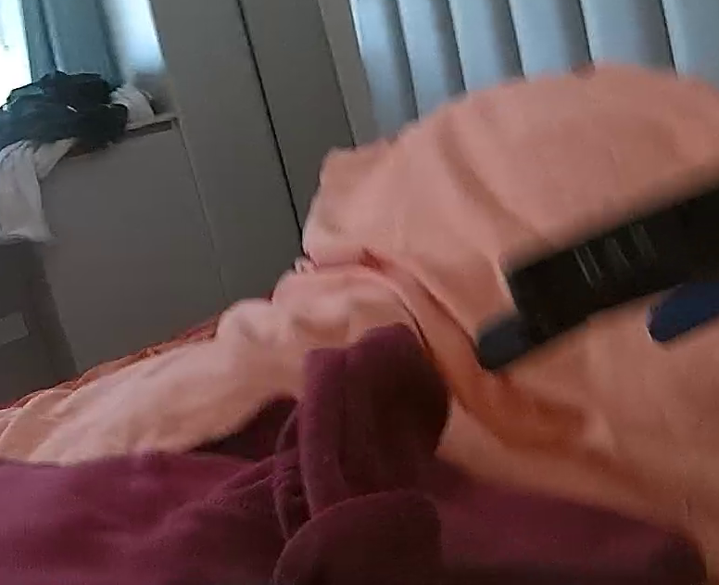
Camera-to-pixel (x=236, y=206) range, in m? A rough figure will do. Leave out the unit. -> 2.0
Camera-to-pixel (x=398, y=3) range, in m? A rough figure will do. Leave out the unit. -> 1.5
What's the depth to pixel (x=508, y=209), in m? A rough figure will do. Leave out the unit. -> 0.6
